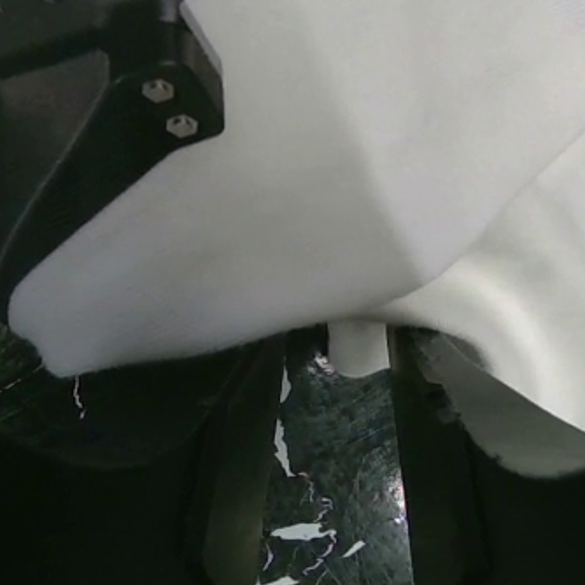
Which direction and how far sideways to align the fingertips with the white cloth @ column 561, row 62?
A. 34 mm to the left
B. 34 mm to the right
B.
